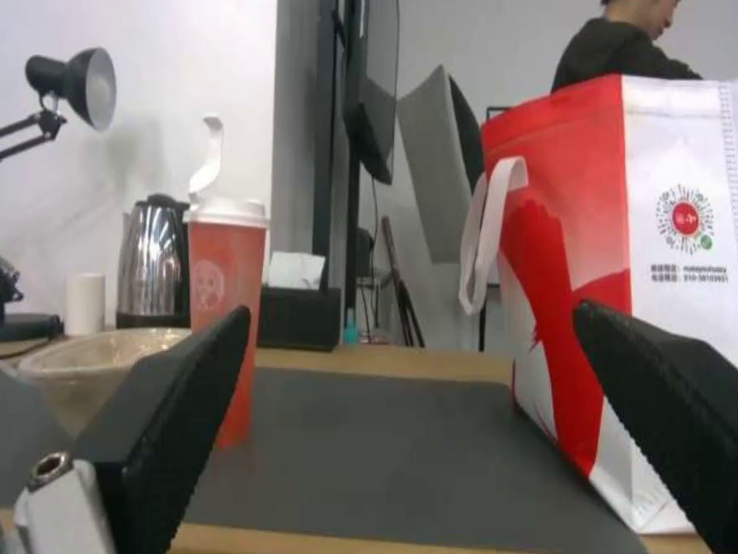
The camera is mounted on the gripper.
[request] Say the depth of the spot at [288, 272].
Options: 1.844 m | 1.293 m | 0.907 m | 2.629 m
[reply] 0.907 m
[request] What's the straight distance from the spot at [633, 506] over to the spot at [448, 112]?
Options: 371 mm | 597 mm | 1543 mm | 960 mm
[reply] 1543 mm
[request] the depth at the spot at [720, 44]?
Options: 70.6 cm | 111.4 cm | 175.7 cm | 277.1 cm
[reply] 277.1 cm
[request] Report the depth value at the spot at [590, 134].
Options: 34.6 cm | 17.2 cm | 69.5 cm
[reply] 34.6 cm
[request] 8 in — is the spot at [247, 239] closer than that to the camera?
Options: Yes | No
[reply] No
